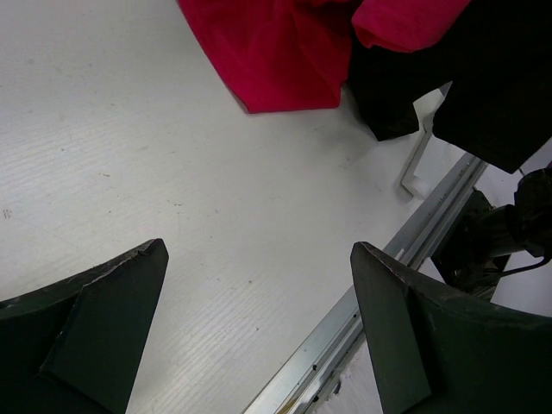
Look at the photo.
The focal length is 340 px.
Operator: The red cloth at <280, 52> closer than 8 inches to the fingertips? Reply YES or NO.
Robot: NO.
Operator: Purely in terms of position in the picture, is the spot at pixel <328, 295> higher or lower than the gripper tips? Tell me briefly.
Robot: In the picture, the spot at pixel <328, 295> appears lower than the gripper tips.
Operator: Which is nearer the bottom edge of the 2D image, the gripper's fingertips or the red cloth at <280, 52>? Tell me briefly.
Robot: The gripper's fingertips are closer to the bottom edge than the red cloth at <280, 52>.
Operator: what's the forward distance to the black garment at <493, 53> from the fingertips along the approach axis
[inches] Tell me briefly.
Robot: Looks like 9 inches.
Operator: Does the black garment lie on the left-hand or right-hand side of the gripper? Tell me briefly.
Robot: Right, I think.
